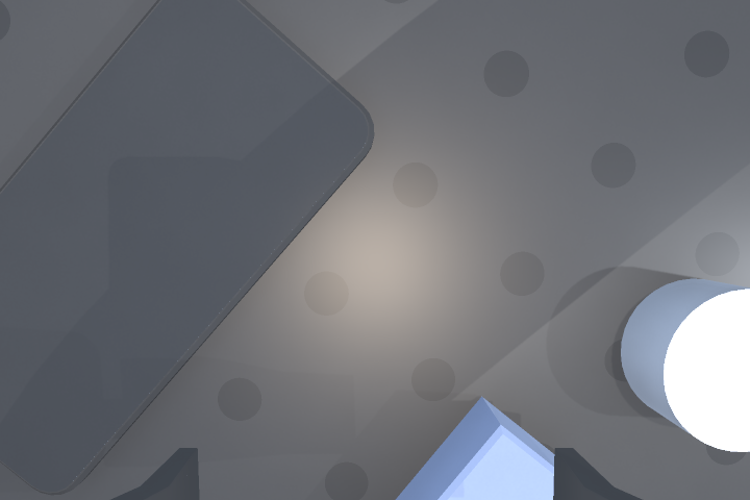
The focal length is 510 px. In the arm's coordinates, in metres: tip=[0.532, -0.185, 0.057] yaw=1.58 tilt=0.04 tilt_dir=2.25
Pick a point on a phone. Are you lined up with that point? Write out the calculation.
Phone: at (132, 234)
Where the gripper would land: (371, 422)
Gap right in the picture ≈ -0.071 m
Gap up in the picture ≈ 0.063 m
Picture right, in the arm's axes = (cos(yaw), sin(yaw)) = (cos(1.58), sin(1.58)) = (-0.009, 1.000)
Picture up, in the arm's axes = (-sin(yaw), cos(yaw)) = (-1.000, -0.009)
Move = gap right × picture right + gap up × picture up = -0.071 × (-0.009, 1.000) + 0.063 × (-1.000, -0.009) = (-0.062, -0.072) m
New position = tip + move = (0.532, -0.185) + (-0.062, -0.072) = (0.470, -0.257) m
Distance to move = √((-0.062)² + (-0.072)²) = 0.095 m
Lined up (within 0.02 m)? 0.095 ≥ 0.02, so no
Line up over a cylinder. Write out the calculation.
Cylinder: at (720, 361)
Where the gripper would land: (371, 422)
Gap right in the picture ≈ 0.098 m
Gap up in the picture ≈ 0.026 m
Picture right, in the arm's axes = (cos(yaw), sin(yaw)) = (cos(1.58), sin(1.58)) = (-0.009, 1.000)
Picture up, in the arm's axes = (-sin(yaw), cos(yaw)) = (-1.000, -0.009)
Move = gap right × picture right + gap up × picture up = 0.098 × (-0.009, 1.000) + 0.026 × (-1.000, -0.009) = (-0.027, 0.098) m
New position = tip + move = (0.532, -0.185) + (-0.027, 0.098) = (0.505, -0.087) m
Distance to move = √((-0.027)² + 0.098²) = 0.102 m
Lined up before the move (within 0.02 m)? 0.102 ≥ 0.02, so no
